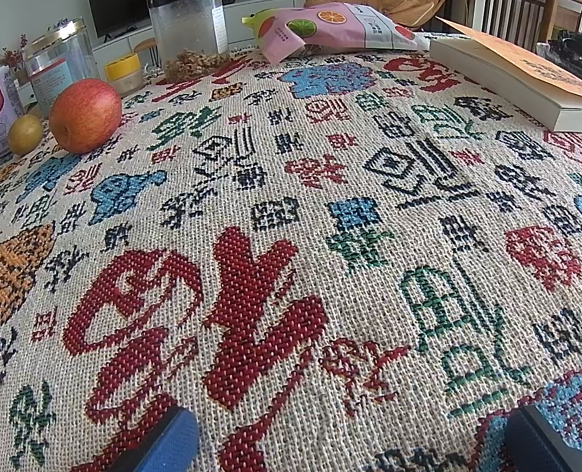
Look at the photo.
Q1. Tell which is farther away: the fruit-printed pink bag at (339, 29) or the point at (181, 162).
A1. The fruit-printed pink bag at (339, 29)

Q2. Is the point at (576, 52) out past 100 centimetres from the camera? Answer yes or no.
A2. No

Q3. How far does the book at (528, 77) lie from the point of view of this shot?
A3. 25.4 centimetres

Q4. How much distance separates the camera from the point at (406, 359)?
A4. 11.6 centimetres

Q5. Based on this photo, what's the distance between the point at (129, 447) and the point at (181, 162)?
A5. 18.0 centimetres

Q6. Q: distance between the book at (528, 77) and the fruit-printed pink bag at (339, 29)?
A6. 20.9 centimetres

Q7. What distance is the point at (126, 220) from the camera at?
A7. 20.0 centimetres

